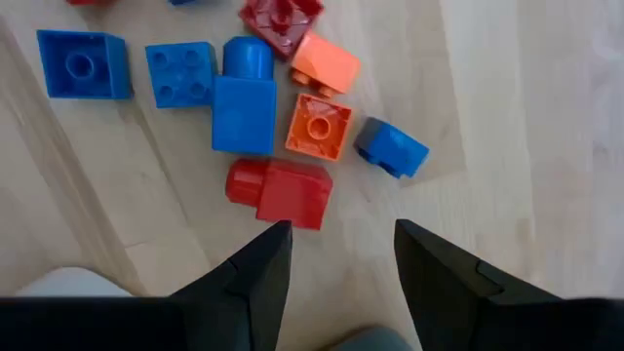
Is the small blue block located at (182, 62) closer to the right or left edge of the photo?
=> left
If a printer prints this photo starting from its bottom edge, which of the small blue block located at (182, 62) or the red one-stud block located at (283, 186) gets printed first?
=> the red one-stud block
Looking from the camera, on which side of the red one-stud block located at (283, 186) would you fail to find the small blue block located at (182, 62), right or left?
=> right
